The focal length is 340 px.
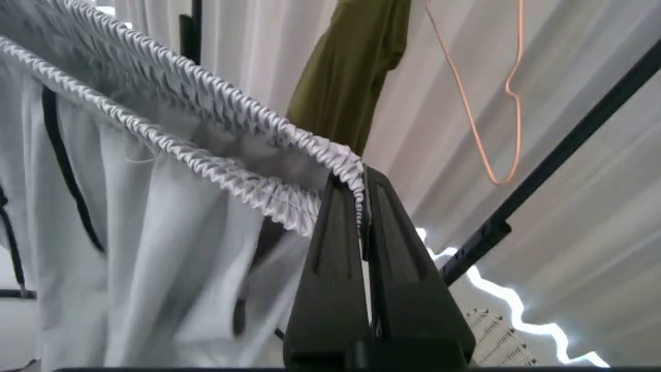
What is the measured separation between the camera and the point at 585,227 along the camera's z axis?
3.524 feet

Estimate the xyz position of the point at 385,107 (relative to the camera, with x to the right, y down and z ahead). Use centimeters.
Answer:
(22.7, -30.3, 131.8)

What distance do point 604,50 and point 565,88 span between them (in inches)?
4.66

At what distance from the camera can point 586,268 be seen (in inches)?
43.96

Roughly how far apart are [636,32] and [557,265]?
766mm

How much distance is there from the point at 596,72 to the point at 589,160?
25.7 centimetres

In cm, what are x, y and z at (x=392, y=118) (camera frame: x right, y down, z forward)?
(25.6, -26.4, 132.3)

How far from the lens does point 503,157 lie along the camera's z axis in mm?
1119

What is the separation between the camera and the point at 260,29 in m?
1.48

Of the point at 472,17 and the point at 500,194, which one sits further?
the point at 500,194

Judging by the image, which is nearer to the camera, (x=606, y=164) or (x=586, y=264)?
(x=606, y=164)

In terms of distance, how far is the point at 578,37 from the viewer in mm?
857

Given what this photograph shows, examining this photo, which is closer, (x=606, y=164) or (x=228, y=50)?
(x=606, y=164)

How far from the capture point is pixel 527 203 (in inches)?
45.11

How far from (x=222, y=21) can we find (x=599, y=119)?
60.51 inches

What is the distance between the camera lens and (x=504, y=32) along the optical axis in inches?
37.33

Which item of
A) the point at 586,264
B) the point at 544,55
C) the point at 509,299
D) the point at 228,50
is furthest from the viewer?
the point at 228,50

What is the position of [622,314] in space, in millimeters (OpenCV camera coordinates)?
(984, 433, 1108)

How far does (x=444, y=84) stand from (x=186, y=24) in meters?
0.81

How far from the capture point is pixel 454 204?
1.30 meters

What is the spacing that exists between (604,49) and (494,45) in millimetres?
262

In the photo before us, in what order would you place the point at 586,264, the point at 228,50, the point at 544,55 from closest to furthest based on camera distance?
the point at 544,55, the point at 586,264, the point at 228,50

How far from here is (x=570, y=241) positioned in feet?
3.68
